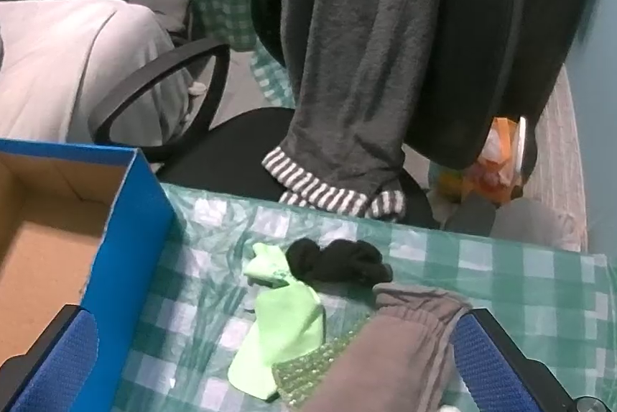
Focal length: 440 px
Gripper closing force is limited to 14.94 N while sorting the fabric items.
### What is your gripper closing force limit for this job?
14.94 N

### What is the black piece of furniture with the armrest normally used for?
Sitting on

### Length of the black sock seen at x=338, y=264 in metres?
0.093 m.

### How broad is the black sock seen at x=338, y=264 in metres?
0.043 m.

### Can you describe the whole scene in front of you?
A table with a green and white checked cover holds a small pile of fabric items in light green, black and greyish-brown, with an open blue-sided box at the left. Behind it, a dark grey cloth with a striped end hangs over a black chair, and something covered in pale fabric is at the upper left.

